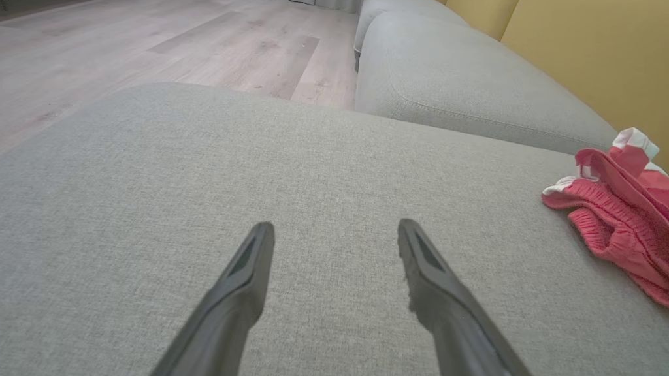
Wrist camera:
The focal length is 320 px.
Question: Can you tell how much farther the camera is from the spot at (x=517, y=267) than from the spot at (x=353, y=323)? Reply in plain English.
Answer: That's about 0.05m.

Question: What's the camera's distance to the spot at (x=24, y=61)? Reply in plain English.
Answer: Close to 1.24m.

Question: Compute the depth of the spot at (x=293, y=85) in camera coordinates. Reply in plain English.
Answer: Looks like 1.49m.

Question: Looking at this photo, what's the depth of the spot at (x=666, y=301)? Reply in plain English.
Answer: It's roughly 0.21m from the lens.

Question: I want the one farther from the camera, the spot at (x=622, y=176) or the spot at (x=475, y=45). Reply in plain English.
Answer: The spot at (x=475, y=45) is further.

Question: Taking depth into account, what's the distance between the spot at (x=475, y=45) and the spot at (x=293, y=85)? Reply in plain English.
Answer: Roughly 0.79m.

